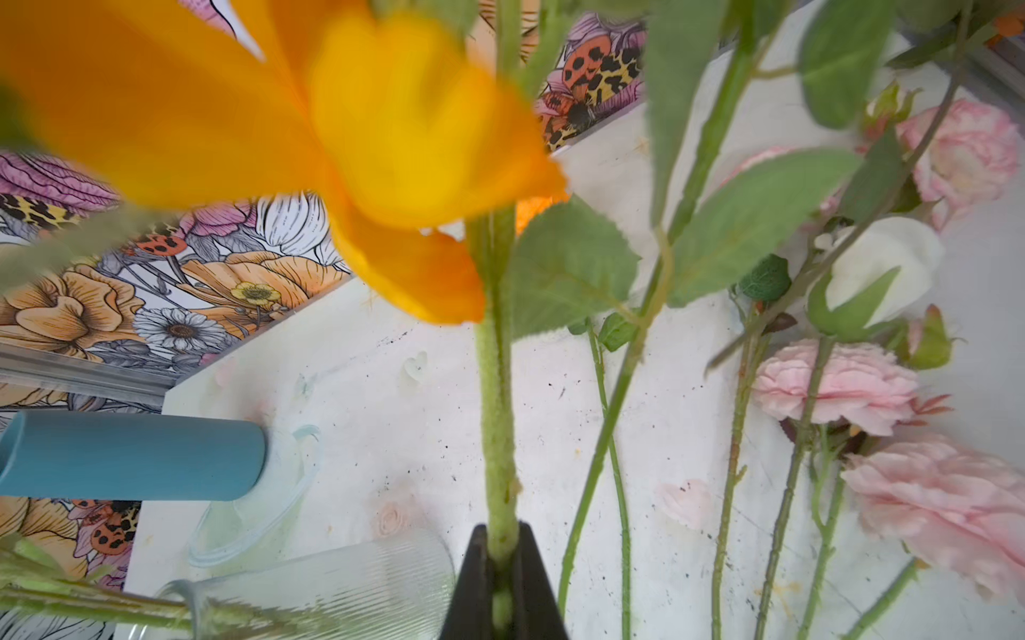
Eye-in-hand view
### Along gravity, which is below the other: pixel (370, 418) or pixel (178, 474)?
Pixel (370, 418)

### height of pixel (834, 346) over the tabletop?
47 mm

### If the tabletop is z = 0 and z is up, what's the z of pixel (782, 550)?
0 mm

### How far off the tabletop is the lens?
320 mm

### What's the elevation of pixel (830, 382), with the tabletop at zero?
45 mm

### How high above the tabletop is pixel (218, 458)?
61 mm

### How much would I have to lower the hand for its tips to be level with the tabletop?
223 mm

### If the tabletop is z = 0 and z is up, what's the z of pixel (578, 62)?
60 mm

